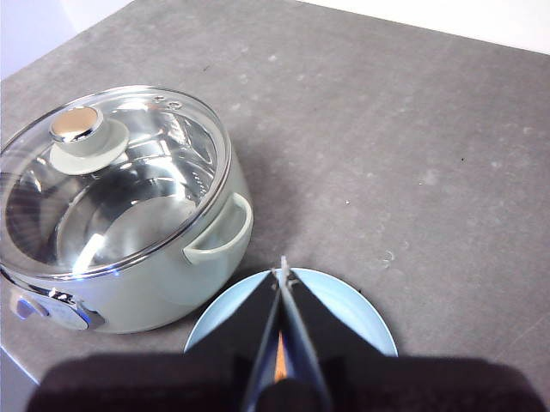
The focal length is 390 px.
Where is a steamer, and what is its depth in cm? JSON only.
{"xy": [164, 284], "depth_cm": 33.4}
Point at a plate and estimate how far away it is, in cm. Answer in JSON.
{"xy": [352, 313], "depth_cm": 39.1}
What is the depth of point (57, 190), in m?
0.43
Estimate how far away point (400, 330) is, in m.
0.39
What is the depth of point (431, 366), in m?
0.06
